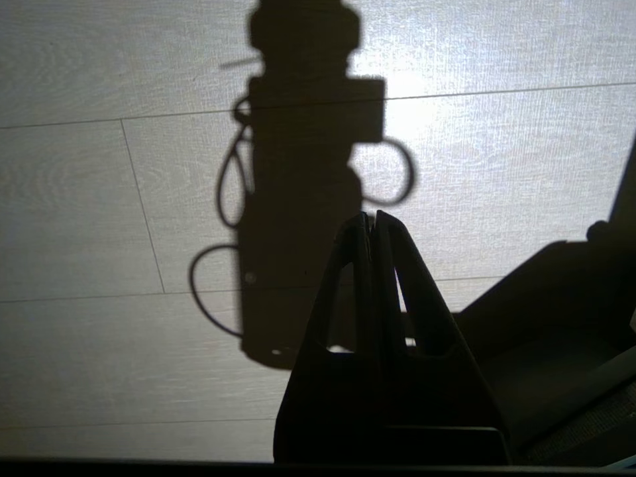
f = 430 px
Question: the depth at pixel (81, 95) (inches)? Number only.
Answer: 16.9

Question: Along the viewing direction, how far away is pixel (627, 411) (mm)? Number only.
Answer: 276

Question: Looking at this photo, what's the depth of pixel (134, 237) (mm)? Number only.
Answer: 486

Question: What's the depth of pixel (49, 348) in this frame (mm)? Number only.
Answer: 556

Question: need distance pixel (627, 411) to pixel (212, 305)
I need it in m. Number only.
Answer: 0.408

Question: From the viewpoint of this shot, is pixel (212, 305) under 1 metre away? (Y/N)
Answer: Y

